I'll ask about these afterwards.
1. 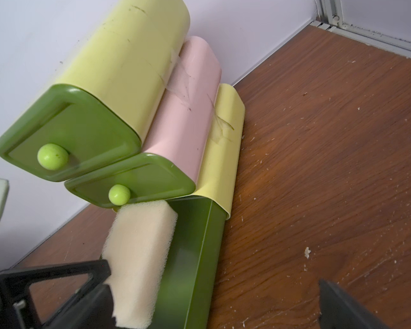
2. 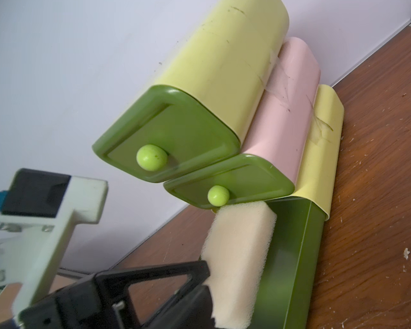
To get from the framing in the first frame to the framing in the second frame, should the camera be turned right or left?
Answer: left
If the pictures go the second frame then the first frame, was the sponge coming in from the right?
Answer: yes
